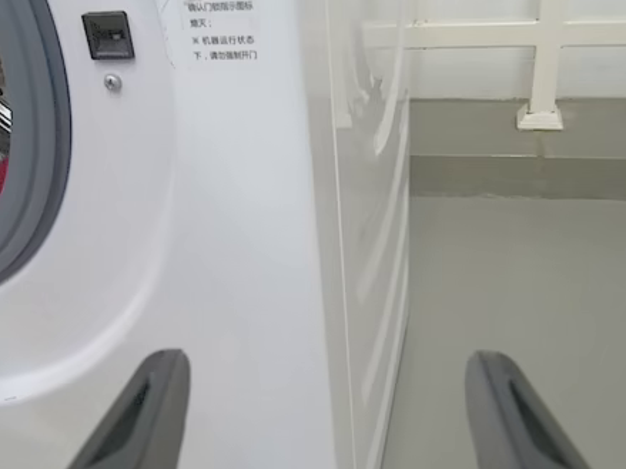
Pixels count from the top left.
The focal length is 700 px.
- the spot at (42, 123) depth value: 14.1 inches.
- farthest of the spot at (81, 275) and the spot at (231, 90): The spot at (81, 275).
- camera range gap the spot at (559, 129) over the spot at (84, 71): 31.3 inches.
- measured depth of the spot at (498, 27): 41.9 inches.
- camera range to the spot at (303, 261): 13.8 inches.
- the spot at (498, 27) → the spot at (303, 261) length: 32.7 inches.
